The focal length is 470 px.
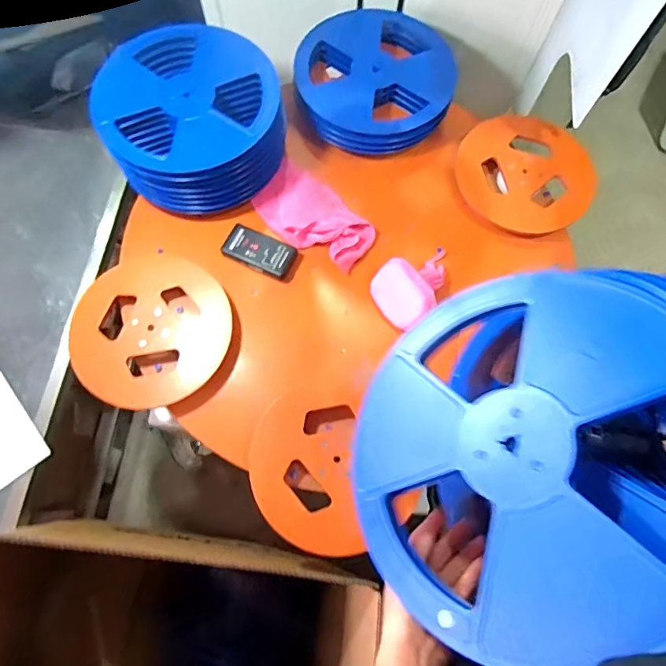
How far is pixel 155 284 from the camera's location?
0.845 m

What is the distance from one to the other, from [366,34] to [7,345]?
92.3 cm

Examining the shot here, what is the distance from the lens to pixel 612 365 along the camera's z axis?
0.381 metres

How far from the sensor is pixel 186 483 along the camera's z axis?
4.127 feet

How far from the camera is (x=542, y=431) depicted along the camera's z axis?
0.395 metres

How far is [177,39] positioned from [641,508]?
965 mm

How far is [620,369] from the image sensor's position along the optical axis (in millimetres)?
377

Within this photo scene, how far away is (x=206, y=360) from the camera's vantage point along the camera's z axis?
0.818 metres

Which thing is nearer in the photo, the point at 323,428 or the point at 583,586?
the point at 583,586

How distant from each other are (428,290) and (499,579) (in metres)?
0.491

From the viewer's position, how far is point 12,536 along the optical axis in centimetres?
62.2

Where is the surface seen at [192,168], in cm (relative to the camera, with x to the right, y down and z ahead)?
(-23.6, -27.6, 79.2)

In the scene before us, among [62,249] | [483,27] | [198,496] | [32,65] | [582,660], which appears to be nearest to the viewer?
[582,660]

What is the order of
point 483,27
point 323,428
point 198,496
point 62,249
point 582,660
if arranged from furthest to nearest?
1. point 198,496
2. point 483,27
3. point 62,249
4. point 323,428
5. point 582,660

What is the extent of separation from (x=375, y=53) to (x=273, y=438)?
0.767 meters

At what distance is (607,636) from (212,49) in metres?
0.967

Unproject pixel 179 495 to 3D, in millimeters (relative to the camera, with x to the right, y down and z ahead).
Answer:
(-405, 427, 1242)

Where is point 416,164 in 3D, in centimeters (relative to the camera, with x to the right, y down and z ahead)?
(17.8, -35.8, 100.3)

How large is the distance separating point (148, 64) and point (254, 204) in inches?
11.61

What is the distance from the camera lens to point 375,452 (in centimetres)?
48.8

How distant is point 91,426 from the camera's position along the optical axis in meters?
1.153

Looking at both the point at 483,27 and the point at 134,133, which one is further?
the point at 483,27

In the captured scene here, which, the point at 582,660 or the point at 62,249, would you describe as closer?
the point at 582,660
